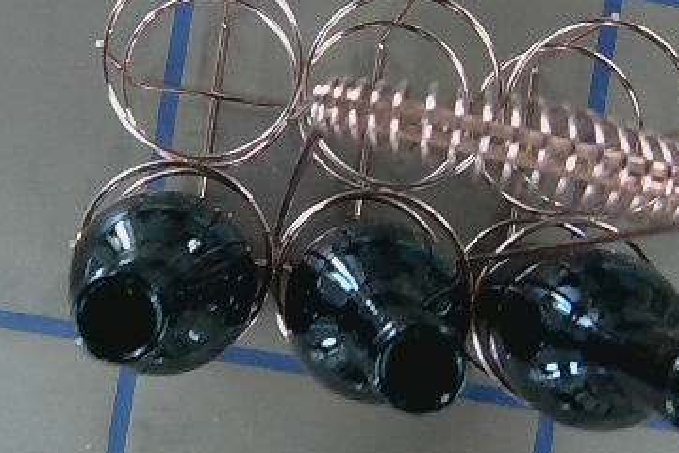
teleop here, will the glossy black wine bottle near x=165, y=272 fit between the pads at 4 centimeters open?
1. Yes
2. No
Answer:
2
